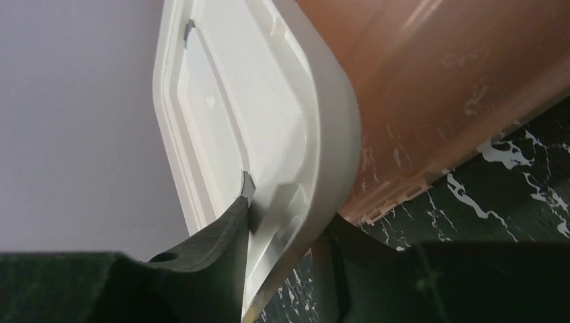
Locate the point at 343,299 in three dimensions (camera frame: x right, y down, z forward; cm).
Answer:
(1.3, 3.1, 6.7)

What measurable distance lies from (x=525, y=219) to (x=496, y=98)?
0.350 ft

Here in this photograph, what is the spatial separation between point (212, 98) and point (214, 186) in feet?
0.224

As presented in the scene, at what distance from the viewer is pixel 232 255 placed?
89 millimetres

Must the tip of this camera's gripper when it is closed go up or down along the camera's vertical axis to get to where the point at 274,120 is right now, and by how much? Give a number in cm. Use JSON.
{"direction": "up", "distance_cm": 4.0}

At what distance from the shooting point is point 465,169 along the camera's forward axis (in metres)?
0.283

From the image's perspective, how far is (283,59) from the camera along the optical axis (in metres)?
0.102

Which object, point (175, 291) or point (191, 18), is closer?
point (175, 291)

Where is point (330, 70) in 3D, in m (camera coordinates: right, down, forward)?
(0.014, -0.030, 0.093)

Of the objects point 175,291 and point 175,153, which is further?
point 175,153

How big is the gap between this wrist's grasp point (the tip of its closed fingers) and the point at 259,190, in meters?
0.028

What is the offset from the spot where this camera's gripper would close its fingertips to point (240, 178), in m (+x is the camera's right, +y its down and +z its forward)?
(-0.026, -0.010, 0.034)

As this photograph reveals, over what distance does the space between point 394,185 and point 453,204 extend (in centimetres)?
12.2

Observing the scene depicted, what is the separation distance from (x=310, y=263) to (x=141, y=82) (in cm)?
38.3

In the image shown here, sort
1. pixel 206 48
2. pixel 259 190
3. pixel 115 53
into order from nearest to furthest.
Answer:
pixel 259 190 < pixel 206 48 < pixel 115 53

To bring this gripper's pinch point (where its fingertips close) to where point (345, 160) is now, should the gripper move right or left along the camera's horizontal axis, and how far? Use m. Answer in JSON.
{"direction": "right", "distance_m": 0.020}

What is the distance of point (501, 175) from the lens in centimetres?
25.8

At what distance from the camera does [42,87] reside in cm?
33.4

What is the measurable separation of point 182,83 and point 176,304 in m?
0.254

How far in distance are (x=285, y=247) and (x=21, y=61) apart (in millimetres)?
372

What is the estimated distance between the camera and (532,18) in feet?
0.732

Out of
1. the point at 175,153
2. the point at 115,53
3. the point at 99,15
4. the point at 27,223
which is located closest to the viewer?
the point at 175,153

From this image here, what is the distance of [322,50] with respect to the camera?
0.097 metres

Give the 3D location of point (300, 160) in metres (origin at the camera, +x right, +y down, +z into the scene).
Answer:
(0.005, -0.001, 0.093)

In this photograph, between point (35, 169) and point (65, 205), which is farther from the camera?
point (65, 205)

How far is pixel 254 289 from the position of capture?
0.421 ft

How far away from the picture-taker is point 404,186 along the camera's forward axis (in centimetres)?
21.5
